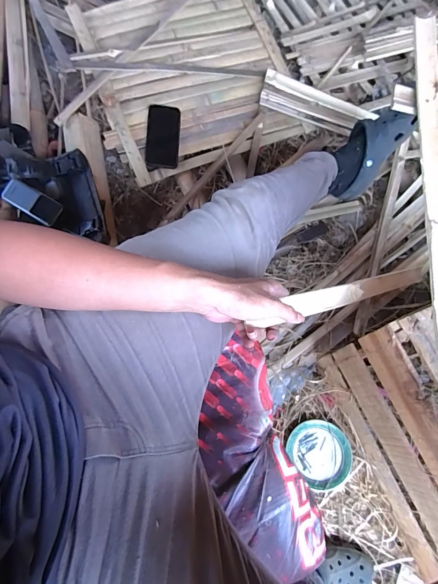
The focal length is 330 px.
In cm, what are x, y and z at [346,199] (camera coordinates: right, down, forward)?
(32.5, -22.6, 87.4)

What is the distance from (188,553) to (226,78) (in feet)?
3.374

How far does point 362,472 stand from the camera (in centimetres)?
65.9

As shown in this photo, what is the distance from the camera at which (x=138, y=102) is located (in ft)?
2.974

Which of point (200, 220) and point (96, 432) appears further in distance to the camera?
point (200, 220)

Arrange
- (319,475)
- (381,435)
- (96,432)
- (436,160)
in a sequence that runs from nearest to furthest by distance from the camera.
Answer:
(96,432), (436,160), (381,435), (319,475)

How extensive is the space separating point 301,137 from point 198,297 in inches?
30.91

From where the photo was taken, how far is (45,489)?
0.831 ft

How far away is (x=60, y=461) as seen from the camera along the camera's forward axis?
272 mm

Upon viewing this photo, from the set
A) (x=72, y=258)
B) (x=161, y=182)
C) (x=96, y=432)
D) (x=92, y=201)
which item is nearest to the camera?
(x=96, y=432)

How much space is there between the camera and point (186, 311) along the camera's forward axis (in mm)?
395

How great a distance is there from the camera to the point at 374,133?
79.0cm

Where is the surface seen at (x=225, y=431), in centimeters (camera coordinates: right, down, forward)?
(0.9, 20.5, 46.2)

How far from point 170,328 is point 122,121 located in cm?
68.0

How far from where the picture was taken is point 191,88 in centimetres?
91.9

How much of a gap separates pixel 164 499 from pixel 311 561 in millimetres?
288

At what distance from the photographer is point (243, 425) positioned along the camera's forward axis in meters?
0.464

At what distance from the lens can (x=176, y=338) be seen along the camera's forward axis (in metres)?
0.397

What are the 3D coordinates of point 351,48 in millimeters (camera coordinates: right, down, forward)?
(388, -699, 1041)

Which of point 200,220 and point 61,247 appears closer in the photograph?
point 61,247

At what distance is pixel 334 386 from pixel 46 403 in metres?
0.566

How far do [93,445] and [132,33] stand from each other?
3.291 ft

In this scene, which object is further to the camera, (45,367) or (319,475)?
(319,475)
